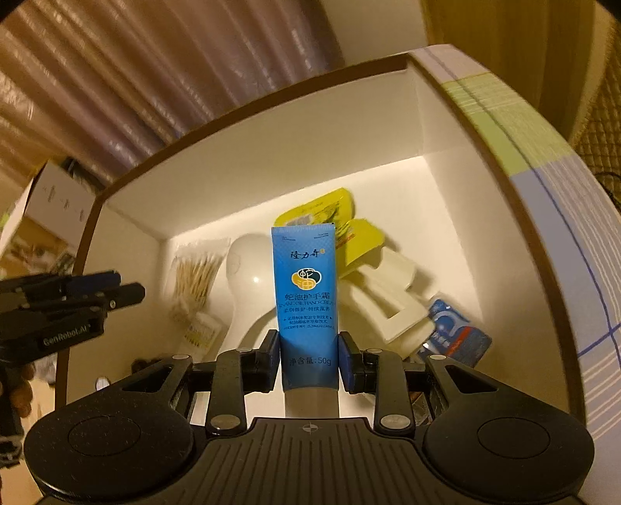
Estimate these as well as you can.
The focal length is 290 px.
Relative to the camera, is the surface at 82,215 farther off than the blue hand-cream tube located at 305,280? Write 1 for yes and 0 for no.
1

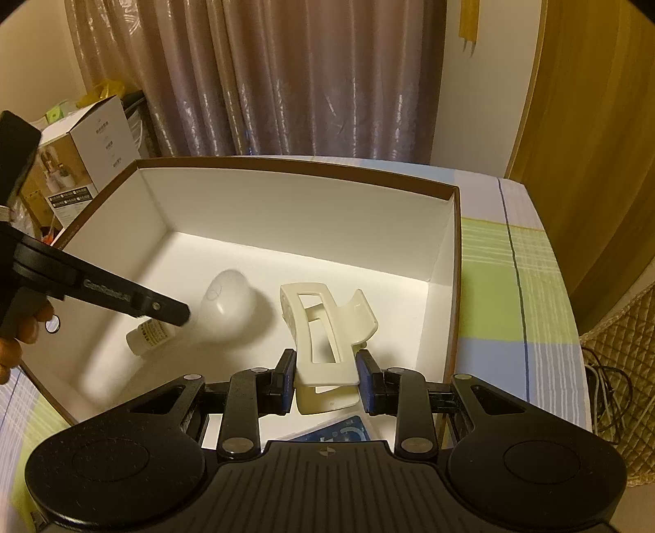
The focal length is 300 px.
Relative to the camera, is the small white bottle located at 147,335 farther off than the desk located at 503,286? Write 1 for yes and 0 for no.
0

